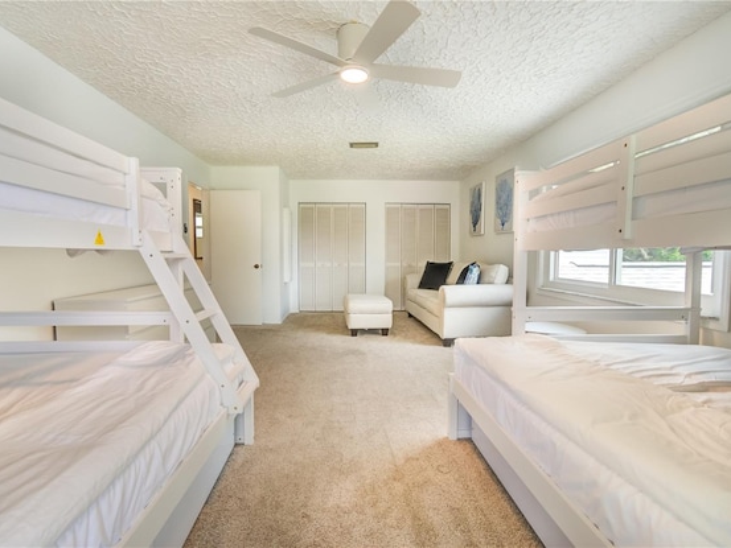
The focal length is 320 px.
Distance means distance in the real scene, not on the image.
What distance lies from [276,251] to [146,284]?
1961mm

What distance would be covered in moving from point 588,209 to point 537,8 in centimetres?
110

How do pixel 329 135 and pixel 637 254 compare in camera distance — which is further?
pixel 329 135

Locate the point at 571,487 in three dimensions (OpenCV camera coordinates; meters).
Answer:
(0.53, 0.56, 0.86)

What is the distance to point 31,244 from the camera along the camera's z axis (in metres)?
0.81

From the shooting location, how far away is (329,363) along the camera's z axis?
3.02 m

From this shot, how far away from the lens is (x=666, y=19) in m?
1.76

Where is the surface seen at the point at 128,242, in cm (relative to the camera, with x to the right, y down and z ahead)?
(-89, -12, 119)

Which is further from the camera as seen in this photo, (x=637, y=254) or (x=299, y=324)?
(x=299, y=324)

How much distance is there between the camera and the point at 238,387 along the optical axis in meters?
1.62

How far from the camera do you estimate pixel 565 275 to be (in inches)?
129

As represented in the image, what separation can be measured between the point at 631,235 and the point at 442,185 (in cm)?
474

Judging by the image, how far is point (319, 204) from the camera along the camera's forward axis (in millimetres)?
5534

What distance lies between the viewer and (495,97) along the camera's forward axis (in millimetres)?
2598

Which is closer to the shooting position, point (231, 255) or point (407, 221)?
point (231, 255)

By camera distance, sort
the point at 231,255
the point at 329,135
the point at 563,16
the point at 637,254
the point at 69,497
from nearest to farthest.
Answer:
1. the point at 69,497
2. the point at 563,16
3. the point at 637,254
4. the point at 329,135
5. the point at 231,255

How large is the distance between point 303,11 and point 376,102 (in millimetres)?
1117

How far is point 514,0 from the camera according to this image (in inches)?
63.2

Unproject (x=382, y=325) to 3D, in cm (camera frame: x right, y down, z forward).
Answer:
(20, 64, 398)

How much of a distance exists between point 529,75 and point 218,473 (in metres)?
3.05

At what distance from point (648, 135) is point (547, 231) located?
59 centimetres

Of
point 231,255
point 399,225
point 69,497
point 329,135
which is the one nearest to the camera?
point 69,497

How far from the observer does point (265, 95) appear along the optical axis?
8.35 feet
